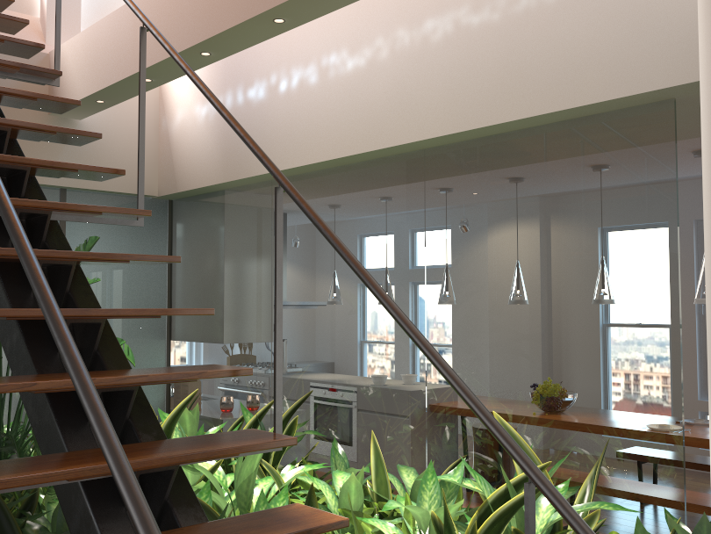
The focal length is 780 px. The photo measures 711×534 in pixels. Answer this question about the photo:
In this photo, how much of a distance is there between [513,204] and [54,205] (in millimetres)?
1843

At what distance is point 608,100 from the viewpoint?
2.84 metres

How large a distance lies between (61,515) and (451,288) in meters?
1.88

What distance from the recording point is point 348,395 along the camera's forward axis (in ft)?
13.2

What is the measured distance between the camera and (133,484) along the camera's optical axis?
1.02 meters

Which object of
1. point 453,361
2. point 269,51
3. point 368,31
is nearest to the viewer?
point 453,361

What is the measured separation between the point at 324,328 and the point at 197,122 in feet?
5.50

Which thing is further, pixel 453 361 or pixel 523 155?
pixel 453 361

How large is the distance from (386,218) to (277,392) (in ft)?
6.22

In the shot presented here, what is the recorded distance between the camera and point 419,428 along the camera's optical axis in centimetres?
366

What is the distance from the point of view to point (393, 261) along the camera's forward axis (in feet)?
12.5

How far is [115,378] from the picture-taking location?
1886mm

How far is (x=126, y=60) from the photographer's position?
4.00m

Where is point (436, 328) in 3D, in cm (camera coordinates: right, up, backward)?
(37, -28, -360)

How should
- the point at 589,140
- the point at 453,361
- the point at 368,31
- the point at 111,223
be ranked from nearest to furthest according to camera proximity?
1. the point at 111,223
2. the point at 589,140
3. the point at 453,361
4. the point at 368,31

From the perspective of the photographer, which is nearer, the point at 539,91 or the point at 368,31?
the point at 539,91

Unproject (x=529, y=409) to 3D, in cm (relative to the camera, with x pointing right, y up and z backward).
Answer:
(71, -58, -321)

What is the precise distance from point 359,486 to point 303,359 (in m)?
1.45

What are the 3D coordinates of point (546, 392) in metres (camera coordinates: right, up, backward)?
(0.77, -0.50, -3.16)

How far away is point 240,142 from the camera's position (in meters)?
4.56

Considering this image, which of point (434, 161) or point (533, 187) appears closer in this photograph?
point (533, 187)

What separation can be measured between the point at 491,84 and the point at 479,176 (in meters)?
0.41

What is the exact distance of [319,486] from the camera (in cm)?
309
